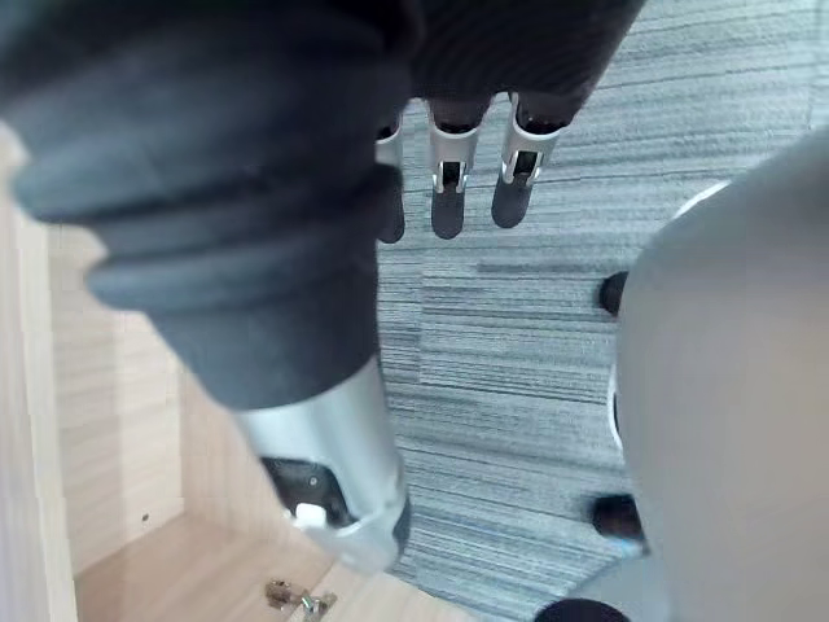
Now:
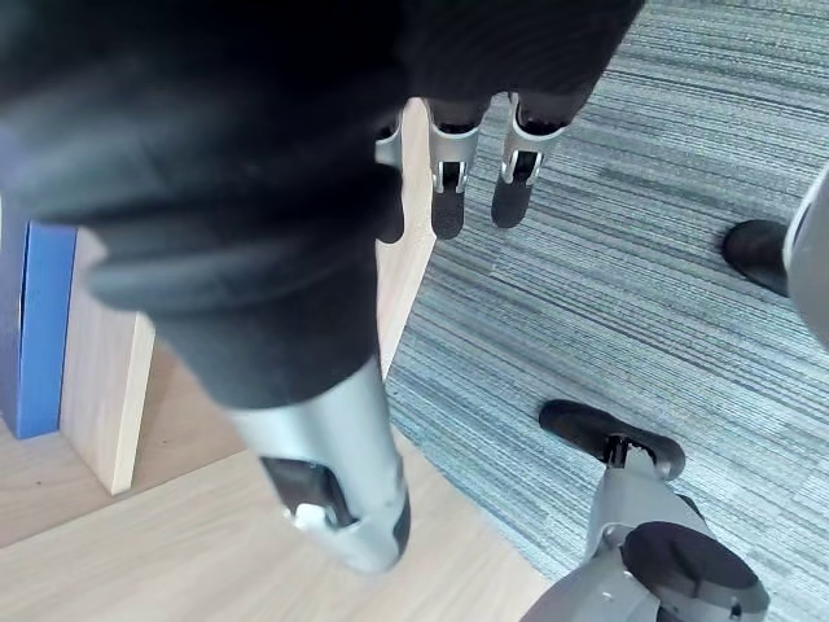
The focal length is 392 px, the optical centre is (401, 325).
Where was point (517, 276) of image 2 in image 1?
[445, 376]
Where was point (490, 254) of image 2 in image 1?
[413, 364]
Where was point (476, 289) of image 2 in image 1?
[413, 400]
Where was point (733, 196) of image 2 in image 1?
[592, 259]
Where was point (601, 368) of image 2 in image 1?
[552, 436]
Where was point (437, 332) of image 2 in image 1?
hidden
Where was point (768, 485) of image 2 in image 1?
hidden
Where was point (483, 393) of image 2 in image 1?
[458, 497]
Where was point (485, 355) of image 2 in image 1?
[445, 459]
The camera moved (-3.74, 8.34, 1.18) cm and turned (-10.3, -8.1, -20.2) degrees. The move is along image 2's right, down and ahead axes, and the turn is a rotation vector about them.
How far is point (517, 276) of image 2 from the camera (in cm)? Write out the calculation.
Match in image 1: (445, 376)
Lens distortion: small
Without the rotation = (445, 376) rotated by (10.3, 8.1, 20.2) degrees = (492, 329)
Parallax in y = 329 - 276 = 53 px
Pixels from centre = 329 - 325 = 4 px
Depth = (focal length * move down - pixels from centre * move ahead) / parallax = (392 * 8.34 - 4 * 1.18) / 53 = (3269.28 - 4.72) / 53 = 3264.56 / 53 = 61.6 cm
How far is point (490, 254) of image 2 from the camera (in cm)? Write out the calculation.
Match in image 1: (413, 364)
Lens distortion: small
Without the rotation = (413, 364) rotated by (10.3, 8.1, 20.2) degrees = (466, 306)
Parallax in y = 306 - 254 = 52 px
Pixels from centre = 306 - 325 = -19 px
Depth = (focal length * move down - pixels from centre * move ahead) / parallax = (392 * 8.34 - (-19) * 1.18) / 52 = (3269.28 - (-22.42)) / 52 = 3291.7 / 52 = 63.3 cm
